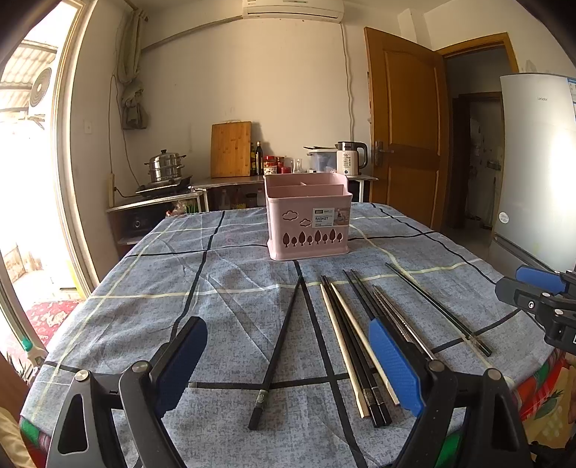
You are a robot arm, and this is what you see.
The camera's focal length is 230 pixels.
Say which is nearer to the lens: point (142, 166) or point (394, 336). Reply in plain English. I'd say point (394, 336).
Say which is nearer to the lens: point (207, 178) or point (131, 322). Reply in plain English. I'd say point (131, 322).
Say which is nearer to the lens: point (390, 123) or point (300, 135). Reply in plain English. I'd say point (390, 123).
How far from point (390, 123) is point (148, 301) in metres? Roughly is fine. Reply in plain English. Best guess: 1.7 metres.
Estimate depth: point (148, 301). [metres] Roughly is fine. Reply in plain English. 0.3 metres, roughly.
